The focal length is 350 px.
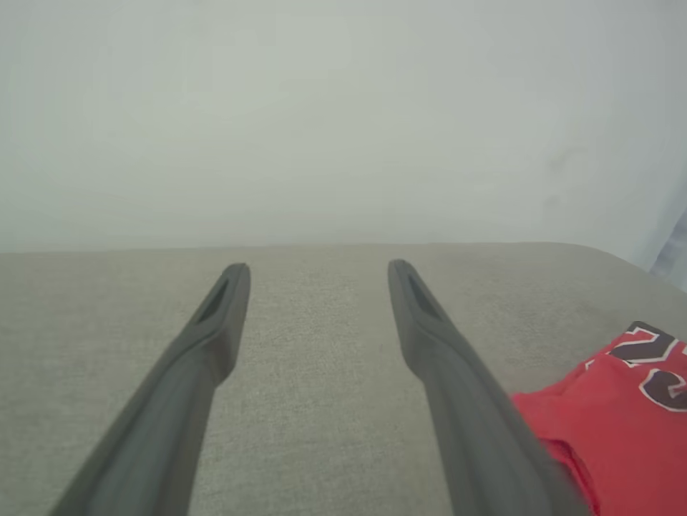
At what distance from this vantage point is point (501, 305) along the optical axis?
386 millimetres

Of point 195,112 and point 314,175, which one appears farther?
point 314,175

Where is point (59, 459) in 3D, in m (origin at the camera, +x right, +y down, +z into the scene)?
(-0.158, 0.112, 0.188)

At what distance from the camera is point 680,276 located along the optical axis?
96.7 cm

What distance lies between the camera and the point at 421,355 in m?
0.08

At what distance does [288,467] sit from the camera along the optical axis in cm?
20.6

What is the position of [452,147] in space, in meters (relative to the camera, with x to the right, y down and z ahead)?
(0.208, -0.210, 0.662)

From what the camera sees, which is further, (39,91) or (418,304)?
(39,91)

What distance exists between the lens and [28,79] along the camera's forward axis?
43.8cm

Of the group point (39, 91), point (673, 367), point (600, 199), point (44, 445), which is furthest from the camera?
point (600, 199)

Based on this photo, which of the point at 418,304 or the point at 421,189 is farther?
the point at 421,189

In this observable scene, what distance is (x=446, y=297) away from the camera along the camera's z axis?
1.256ft

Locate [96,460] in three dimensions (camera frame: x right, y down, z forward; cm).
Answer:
(-3.9, 3.2, 5.4)

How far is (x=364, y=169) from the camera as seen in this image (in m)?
0.63

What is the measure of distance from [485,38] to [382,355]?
0.57 m

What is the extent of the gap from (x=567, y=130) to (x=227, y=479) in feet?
2.73

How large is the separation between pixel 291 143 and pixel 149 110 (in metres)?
0.21

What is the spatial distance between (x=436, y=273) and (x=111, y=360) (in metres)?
0.34

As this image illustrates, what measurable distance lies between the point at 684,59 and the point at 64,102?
1.16m

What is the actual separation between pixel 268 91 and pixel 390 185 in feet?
0.90

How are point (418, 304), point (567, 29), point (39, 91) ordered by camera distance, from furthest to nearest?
point (567, 29), point (39, 91), point (418, 304)

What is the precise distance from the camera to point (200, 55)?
0.48 metres

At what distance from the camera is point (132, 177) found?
535 mm
